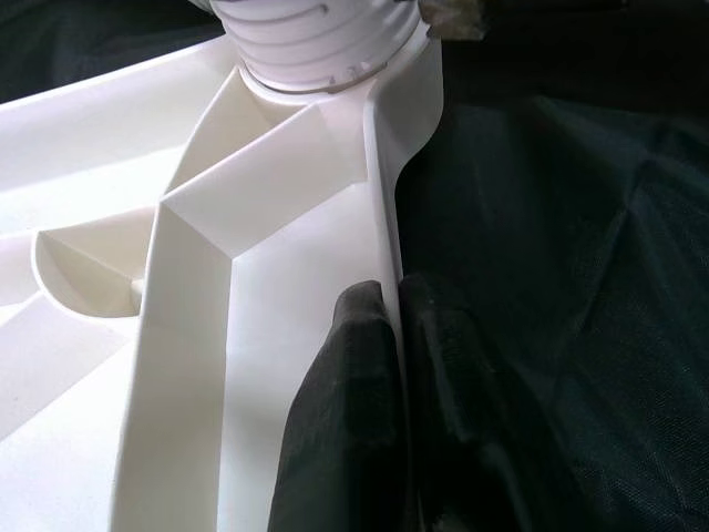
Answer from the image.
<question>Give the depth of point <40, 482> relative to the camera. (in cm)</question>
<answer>About 13.1 cm</answer>
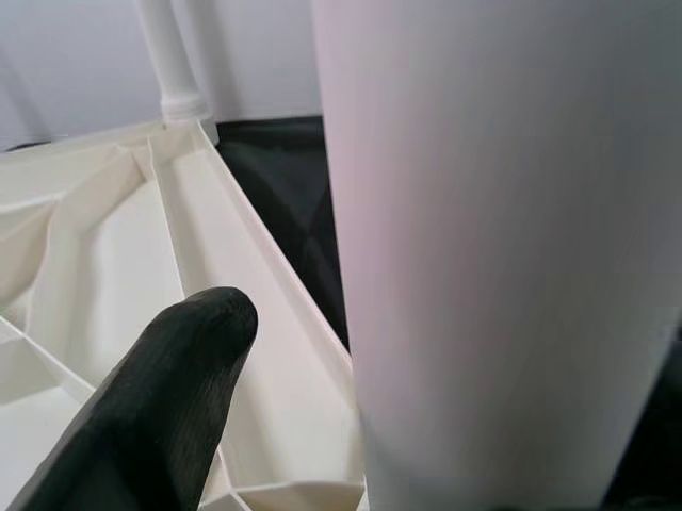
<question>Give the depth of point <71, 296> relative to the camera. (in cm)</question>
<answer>About 24.7 cm</answer>
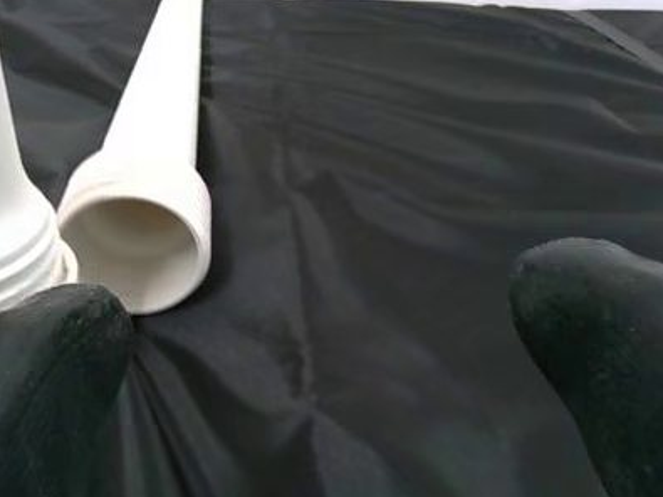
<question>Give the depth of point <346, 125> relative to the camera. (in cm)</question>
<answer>About 35.8 cm</answer>
